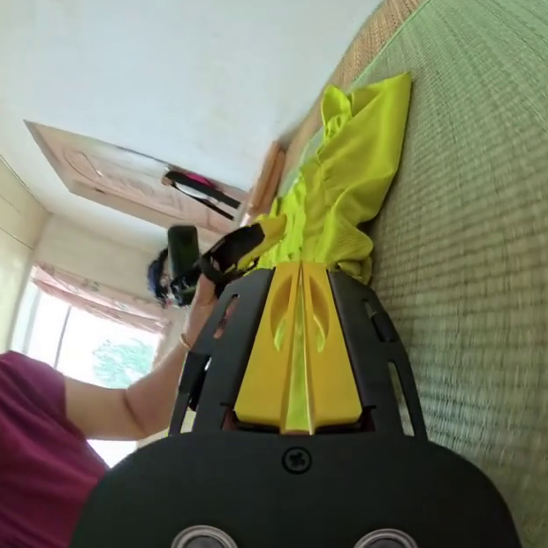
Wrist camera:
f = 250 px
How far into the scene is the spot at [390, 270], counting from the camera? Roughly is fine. About 18cm from the camera.
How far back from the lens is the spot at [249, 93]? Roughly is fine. Maybe 81cm.
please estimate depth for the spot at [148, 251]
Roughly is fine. Estimated at 335cm.
